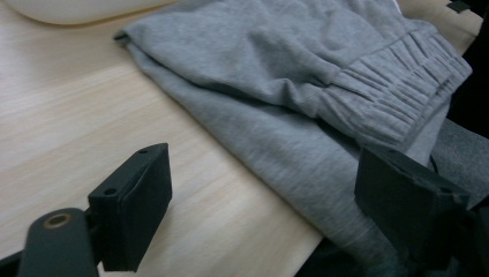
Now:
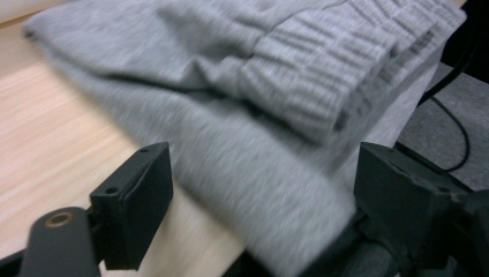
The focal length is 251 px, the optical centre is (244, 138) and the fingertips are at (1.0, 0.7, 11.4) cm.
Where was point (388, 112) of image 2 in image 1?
[417, 139]
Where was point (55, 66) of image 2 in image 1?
[149, 69]
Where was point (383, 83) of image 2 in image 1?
[419, 118]
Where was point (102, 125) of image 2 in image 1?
[189, 126]
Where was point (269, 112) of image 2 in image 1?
[341, 130]
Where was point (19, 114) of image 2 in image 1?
[116, 107]
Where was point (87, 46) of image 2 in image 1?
[184, 57]
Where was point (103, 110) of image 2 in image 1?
[190, 113]
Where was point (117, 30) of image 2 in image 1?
[202, 44]
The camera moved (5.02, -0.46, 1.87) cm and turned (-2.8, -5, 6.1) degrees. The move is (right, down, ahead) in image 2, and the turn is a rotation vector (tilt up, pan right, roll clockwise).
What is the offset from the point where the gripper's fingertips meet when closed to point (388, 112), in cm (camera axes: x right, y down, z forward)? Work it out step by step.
Same point in image 1: (417, 139)
Lens distortion: small
Corrected for the turn = (417, 139) rotated by (2.8, 5, -6.1) degrees = (450, 105)
Disparity in x = 450 - 388 = 62 px
Pixels from centre = 450 - 244 = 206 px
Depth = (focal length * move right - pixels from centre * move ahead) / disparity = (251 * 5.02 - 206 * 1.87) / 62 = (1260.02 - 385.22) / 62 = 874.8 / 62 = 14.1 cm
Right of the camera = (x - centre x) * depth / focal length = (388 - 244) * 14.1 / 251 = 8.1 cm
Down from the camera = (y - centre y) * depth / focal length = (112 - 138) * 14.1 / 251 = -1.5 cm
From the fingertips = (right, down, depth) - fingertips = (8.1, -1.5, 14.1) - (1.0, 0.7, 11.4) = (7.1, -2.2, 2.7) cm
Between the fingers? no
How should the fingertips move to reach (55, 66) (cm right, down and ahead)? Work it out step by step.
Same point in image 1: (149, 69)
Lens distortion: small
Corrected for the turn = (149, 69) rotated by (2.8, 5, -6.1) degrees = (165, 67)
Disparity in x = 165 - 55 = 110 px
Pixels from centre = 165 - 244 = -79 px
Depth = (focal length * move right - pixels from centre * move ahead) / disparity = (251 * 5.02 - (-79) * 1.87) / 110 = (1260.02 - (-147.73)) / 110 = 1407.75 / 110 = 12.8 cm
Right of the camera = (x - centre x) * depth / focal length = (55 - 244) * 12.8 / 251 = -9.6 cm
Down from the camera = (y - centre y) * depth / focal length = (66 - 138) * 12.8 / 251 = -3.7 cm
From the fingertips = (right, down, depth) - fingertips = (-9.6, -3.7, 12.8) - (1.0, 0.7, 11.4) = (-10.6, -4.4, 1.4) cm
Between the fingers? no
